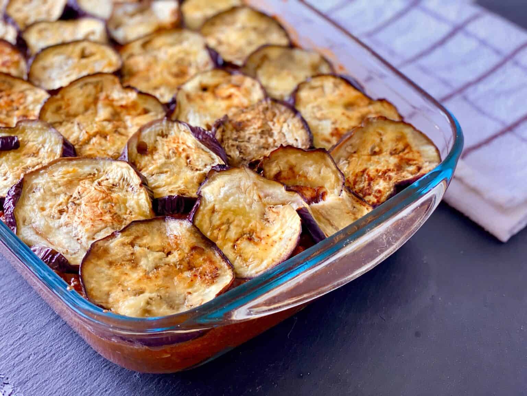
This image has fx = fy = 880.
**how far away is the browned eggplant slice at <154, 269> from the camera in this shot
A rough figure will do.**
43 cm

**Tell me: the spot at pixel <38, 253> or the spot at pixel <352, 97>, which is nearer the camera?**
the spot at pixel <38, 253>

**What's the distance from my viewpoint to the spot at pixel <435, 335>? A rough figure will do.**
48 cm

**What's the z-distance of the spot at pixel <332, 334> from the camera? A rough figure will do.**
48 cm

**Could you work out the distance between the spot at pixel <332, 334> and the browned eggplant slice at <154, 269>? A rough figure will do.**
11 cm

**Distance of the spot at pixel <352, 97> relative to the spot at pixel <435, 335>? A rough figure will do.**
16 cm

